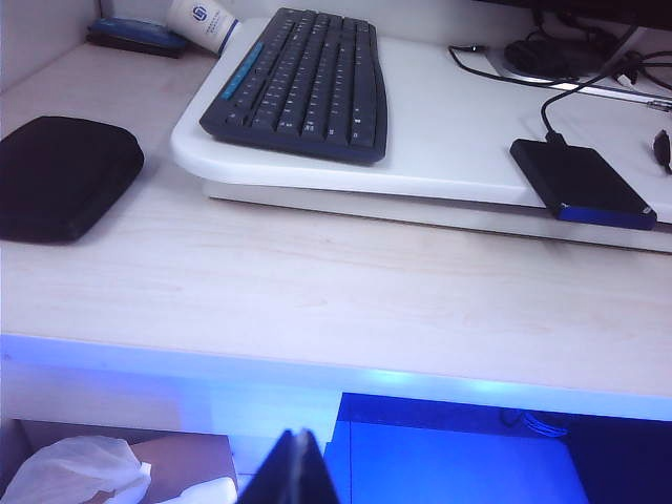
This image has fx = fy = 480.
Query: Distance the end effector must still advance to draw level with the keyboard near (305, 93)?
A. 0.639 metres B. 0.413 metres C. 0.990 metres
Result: B
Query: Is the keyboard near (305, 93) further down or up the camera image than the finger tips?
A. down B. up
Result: B
